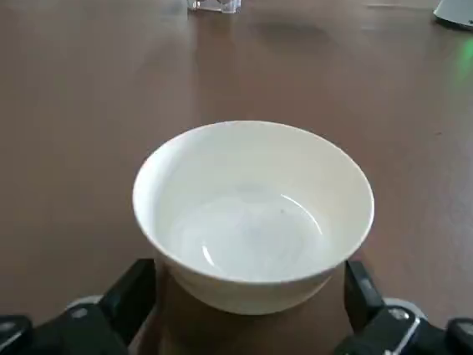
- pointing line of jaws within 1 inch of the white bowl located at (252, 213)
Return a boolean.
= True
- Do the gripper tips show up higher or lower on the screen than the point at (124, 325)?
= Higher
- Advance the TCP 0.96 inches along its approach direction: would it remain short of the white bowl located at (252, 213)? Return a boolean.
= True
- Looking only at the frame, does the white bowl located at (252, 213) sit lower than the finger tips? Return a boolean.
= False
